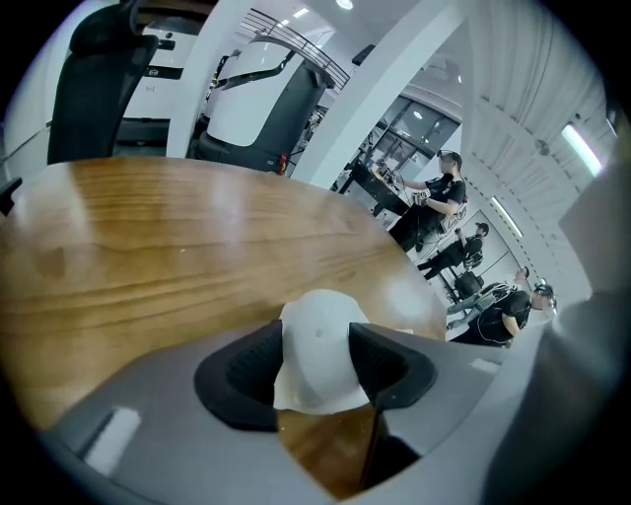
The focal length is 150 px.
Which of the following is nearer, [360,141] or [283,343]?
[283,343]

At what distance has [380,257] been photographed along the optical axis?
372 millimetres

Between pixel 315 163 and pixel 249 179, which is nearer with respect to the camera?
pixel 249 179

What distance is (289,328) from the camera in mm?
89

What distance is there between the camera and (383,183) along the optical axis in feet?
3.779

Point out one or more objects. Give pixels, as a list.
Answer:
- table (148, 247)

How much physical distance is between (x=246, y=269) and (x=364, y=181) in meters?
1.383

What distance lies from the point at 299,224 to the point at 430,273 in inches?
147.84

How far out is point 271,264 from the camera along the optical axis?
0.183 m

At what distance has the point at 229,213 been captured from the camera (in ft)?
0.647

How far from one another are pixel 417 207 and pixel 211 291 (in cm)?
162.4

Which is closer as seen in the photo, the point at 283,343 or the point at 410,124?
the point at 283,343

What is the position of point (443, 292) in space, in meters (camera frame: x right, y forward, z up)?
(3.450, 3.198, -1.138)

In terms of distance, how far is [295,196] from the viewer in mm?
338

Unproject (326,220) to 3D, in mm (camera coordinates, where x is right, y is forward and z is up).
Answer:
(28, 344, 70)

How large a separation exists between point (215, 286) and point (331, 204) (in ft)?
1.256

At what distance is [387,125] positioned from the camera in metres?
5.198

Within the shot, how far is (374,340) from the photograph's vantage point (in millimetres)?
67
